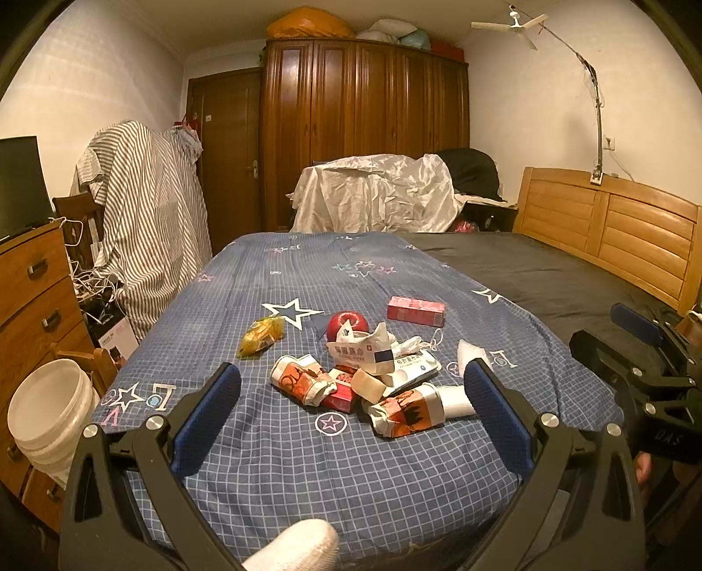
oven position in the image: oven not visible
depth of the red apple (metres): 0.436
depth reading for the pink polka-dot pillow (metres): no pink polka-dot pillow in this image
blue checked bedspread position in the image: (306,465)
